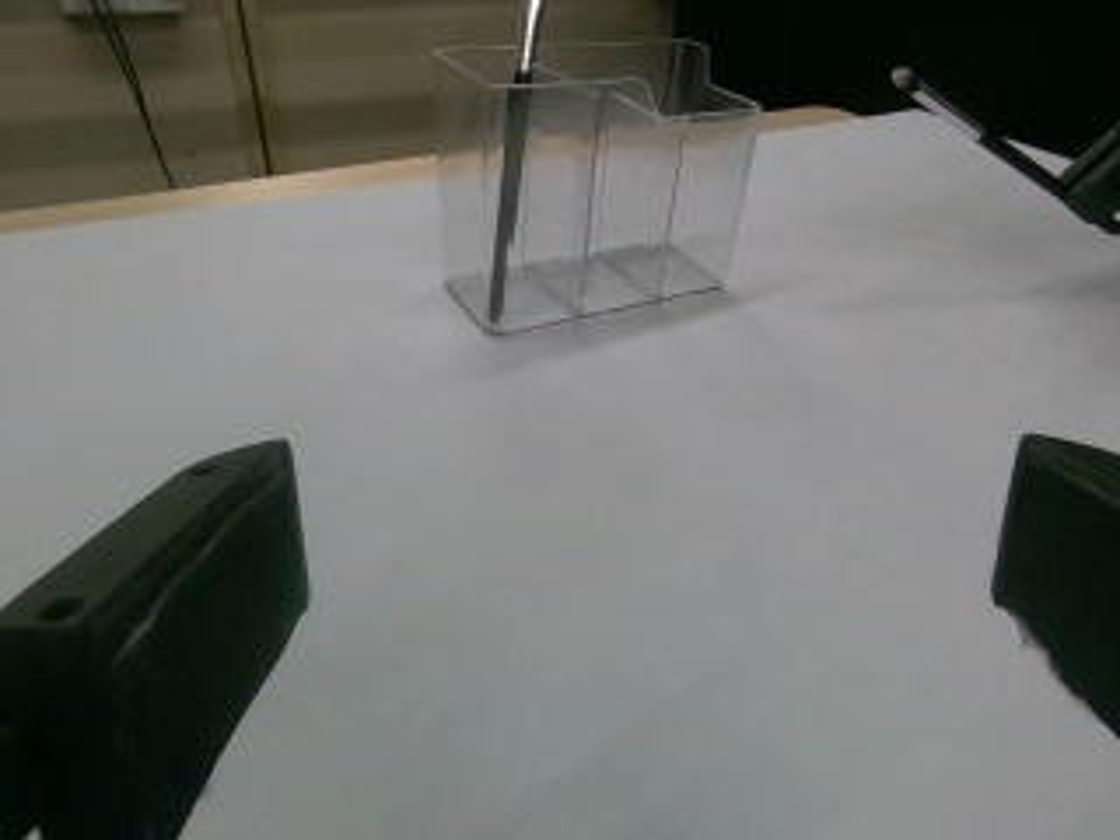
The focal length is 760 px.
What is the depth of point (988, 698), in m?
0.194
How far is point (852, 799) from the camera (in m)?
0.170
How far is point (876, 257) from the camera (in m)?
0.413
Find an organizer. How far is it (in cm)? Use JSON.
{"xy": [638, 152], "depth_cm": 29.9}
